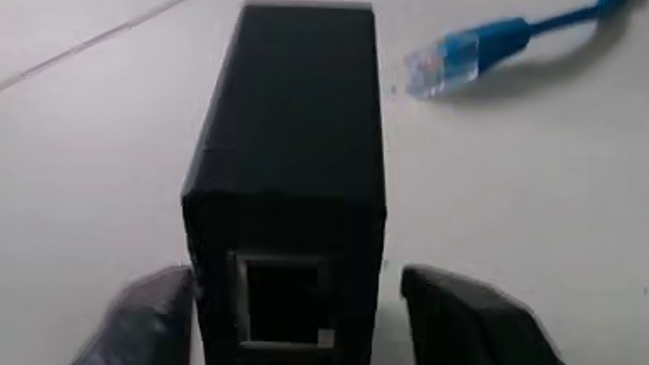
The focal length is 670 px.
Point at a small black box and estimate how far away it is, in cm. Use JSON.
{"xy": [288, 234], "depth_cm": 7.9}
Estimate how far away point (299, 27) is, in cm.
11.2
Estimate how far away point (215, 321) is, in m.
0.09
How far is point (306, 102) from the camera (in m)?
0.09
